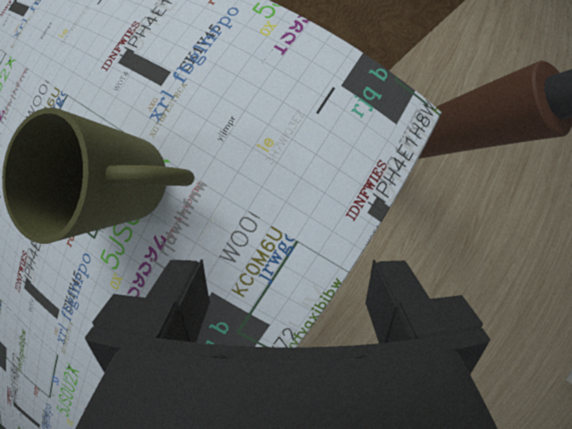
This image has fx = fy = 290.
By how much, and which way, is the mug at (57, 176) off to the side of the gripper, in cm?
Taken left-right from the claw, the mug at (57, 176) is located 15.6 cm to the left.
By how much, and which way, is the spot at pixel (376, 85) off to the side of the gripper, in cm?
Taken left-right from the claw, the spot at pixel (376, 85) is located 7.3 cm to the right.
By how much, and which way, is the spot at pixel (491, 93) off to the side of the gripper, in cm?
Taken left-right from the claw, the spot at pixel (491, 93) is located 25.4 cm to the right.
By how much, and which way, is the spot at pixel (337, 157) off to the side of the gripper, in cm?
Taken left-right from the claw, the spot at pixel (337, 157) is located 3.8 cm to the right.
